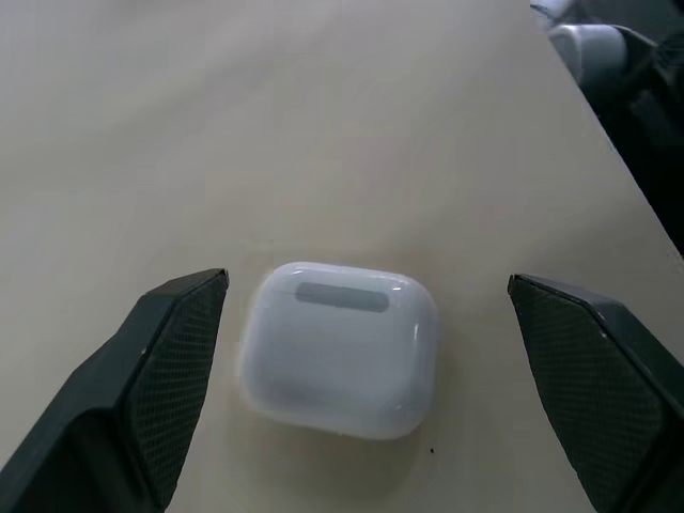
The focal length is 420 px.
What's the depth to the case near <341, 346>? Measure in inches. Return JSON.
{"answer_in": 4.6}
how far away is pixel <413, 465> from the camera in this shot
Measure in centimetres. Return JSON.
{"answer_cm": 10.2}
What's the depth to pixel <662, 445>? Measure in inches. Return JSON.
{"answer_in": 2.2}
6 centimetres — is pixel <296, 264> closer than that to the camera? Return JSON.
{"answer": false}
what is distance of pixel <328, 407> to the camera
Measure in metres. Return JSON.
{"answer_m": 0.108}
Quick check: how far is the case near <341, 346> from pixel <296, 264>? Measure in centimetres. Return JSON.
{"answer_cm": 3.5}
